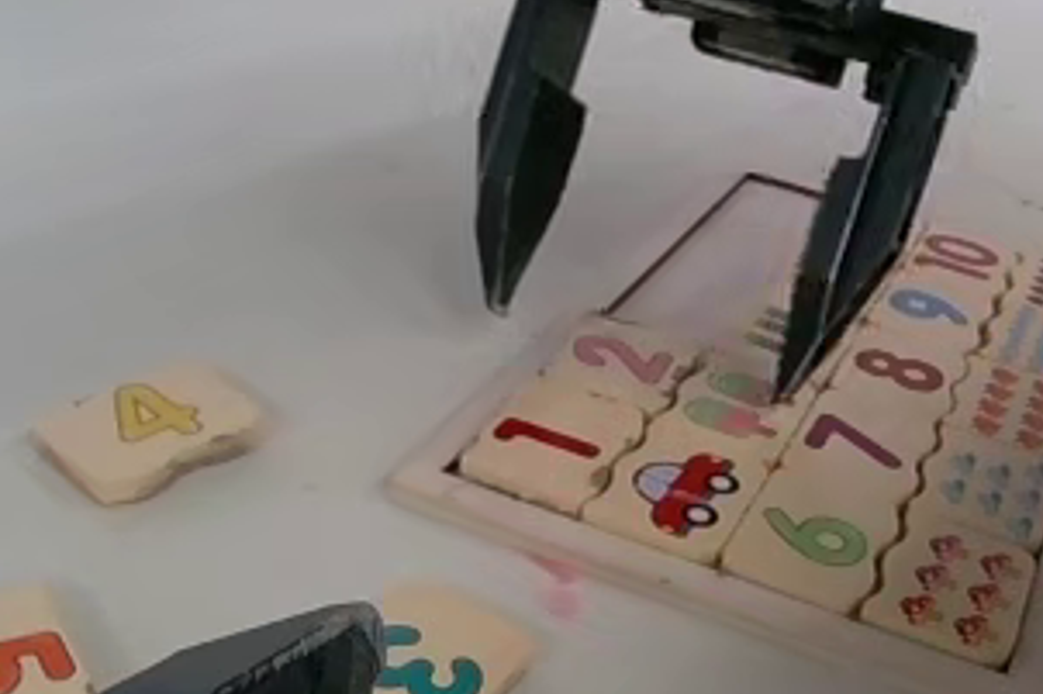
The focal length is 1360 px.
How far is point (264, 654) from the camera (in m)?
0.08
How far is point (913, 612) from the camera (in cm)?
24.9
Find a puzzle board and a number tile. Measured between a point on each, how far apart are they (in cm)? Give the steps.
Puzzle board: pixel (889, 523), depth ≈ 27.0 cm
Number tile: pixel (174, 419), depth ≈ 26.0 cm
Offset across the image ≈ 14.0 cm
Depth offset = 27.0 − 26.0 = 1.0 cm
Total distance = √(offset across the image² + depth offset²) = √(14.0² + 1.0²) = 14.0 cm
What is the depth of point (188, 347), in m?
0.28
